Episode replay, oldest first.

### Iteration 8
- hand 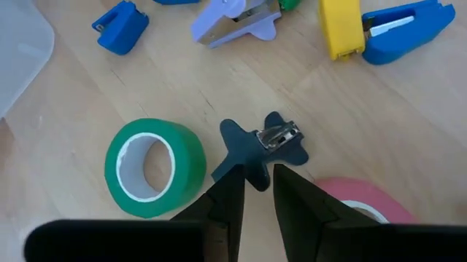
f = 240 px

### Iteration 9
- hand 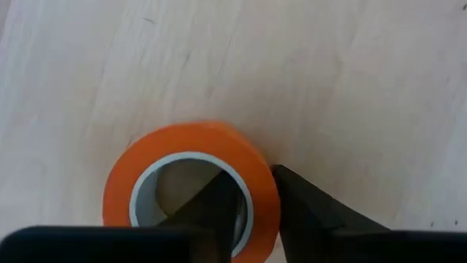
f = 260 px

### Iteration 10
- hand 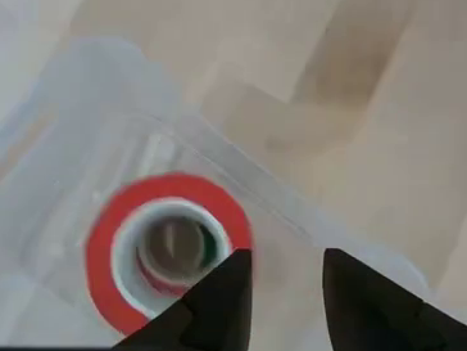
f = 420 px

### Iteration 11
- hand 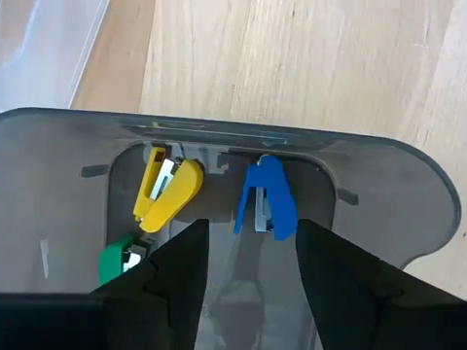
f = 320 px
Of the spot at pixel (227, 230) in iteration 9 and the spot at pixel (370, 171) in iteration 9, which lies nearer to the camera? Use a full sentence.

Looking at the spot at pixel (227, 230) in iteration 9 and the spot at pixel (370, 171) in iteration 9, what sits nearer the lens is the spot at pixel (227, 230) in iteration 9.

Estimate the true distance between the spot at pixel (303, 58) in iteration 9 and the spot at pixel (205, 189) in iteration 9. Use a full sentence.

A string stretched from the spot at pixel (303, 58) in iteration 9 to the spot at pixel (205, 189) in iteration 9 would measure 6.4 centimeters.

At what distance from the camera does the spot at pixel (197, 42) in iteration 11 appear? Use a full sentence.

Relative to the camera, the spot at pixel (197, 42) in iteration 11 sits at a depth of 15.9 centimeters.

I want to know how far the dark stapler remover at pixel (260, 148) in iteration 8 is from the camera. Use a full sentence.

The z-distance from the camera to the dark stapler remover at pixel (260, 148) in iteration 8 is 11.8 centimeters.

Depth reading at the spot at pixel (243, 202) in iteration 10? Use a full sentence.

The spot at pixel (243, 202) in iteration 10 is at a depth of 25.5 centimeters.

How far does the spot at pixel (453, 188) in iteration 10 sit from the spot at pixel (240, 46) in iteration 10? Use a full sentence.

distance from the spot at pixel (240, 46) in iteration 10 to the spot at pixel (453, 188) in iteration 10 is roughly 16.7 centimeters

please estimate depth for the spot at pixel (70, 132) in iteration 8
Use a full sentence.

The distance from the camera to the spot at pixel (70, 132) in iteration 8 comes out to 19.3 centimeters.

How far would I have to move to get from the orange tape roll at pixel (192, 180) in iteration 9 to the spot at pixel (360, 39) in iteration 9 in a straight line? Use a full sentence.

The real-world distance between the orange tape roll at pixel (192, 180) in iteration 9 and the spot at pixel (360, 39) in iteration 9 is approximately 8.8 centimeters.

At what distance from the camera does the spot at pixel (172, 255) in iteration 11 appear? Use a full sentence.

The range from the camera to the spot at pixel (172, 255) in iteration 11 is 7.5 centimeters.

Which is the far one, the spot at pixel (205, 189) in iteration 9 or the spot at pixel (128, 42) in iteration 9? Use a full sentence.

Given the spot at pixel (205, 189) in iteration 9 and the spot at pixel (128, 42) in iteration 9, the farther one from the lens is the spot at pixel (128, 42) in iteration 9.

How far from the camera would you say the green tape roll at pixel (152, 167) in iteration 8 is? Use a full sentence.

The image puts the green tape roll at pixel (152, 167) in iteration 8 at a depth of 16.9 centimeters.

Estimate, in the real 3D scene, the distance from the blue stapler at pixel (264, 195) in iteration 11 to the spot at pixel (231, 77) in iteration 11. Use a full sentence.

The blue stapler at pixel (264, 195) in iteration 11 and the spot at pixel (231, 77) in iteration 11 sit about 6.2 centimeters from each other.

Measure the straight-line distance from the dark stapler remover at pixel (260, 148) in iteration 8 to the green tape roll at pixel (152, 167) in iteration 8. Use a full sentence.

The green tape roll at pixel (152, 167) in iteration 8 lies at a distance from the dark stapler remover at pixel (260, 148) in iteration 8 of about 9.0 centimeters.

